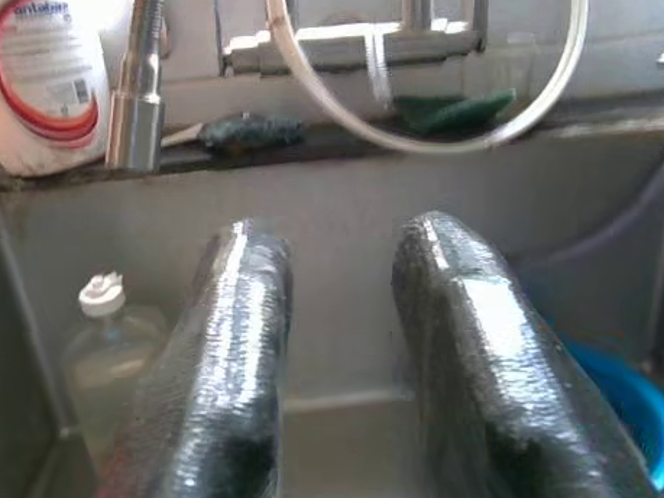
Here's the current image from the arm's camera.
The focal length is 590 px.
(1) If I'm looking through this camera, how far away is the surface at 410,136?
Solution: Roughly 41.4cm.
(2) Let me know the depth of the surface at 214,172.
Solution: Roughly 41.0cm.
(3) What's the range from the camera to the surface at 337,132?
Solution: Roughly 42.2cm.
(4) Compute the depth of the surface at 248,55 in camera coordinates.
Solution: Roughly 39.6cm.
